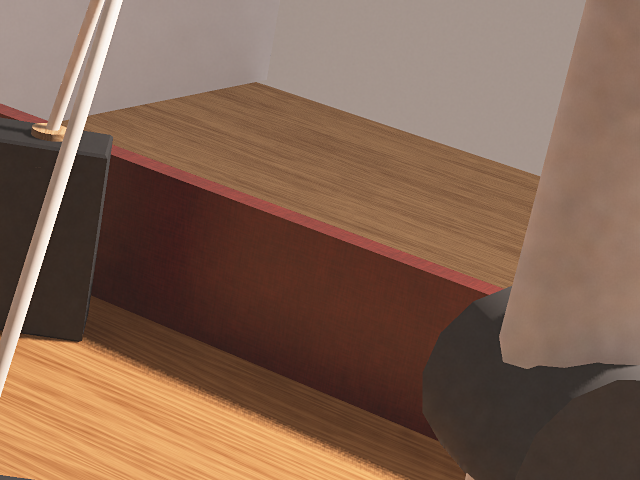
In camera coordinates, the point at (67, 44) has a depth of 4.87 meters.
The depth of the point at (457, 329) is 0.88 meters.
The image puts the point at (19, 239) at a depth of 1.24 meters.
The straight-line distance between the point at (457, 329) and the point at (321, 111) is 4.66 meters.
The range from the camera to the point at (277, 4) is 5.68 meters.
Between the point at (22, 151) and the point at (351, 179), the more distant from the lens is the point at (351, 179).
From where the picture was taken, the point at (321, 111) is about 5.52 meters away.
